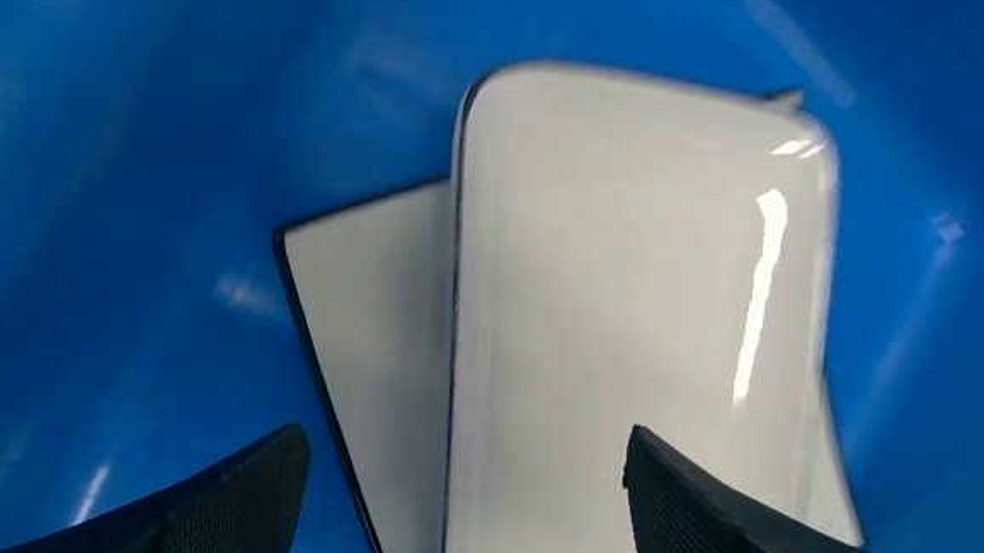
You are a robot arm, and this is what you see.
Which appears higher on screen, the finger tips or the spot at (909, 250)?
the spot at (909, 250)
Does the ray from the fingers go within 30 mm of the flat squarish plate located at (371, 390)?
no
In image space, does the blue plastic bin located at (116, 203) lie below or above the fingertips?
above
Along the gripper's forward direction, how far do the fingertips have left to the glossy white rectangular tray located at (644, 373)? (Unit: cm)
6.5
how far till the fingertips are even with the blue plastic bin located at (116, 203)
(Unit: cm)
7.7
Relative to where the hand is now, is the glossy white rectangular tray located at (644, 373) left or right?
right
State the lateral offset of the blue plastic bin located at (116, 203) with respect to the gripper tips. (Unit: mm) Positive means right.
-104
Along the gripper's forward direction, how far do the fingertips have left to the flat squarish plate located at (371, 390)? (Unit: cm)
5.7
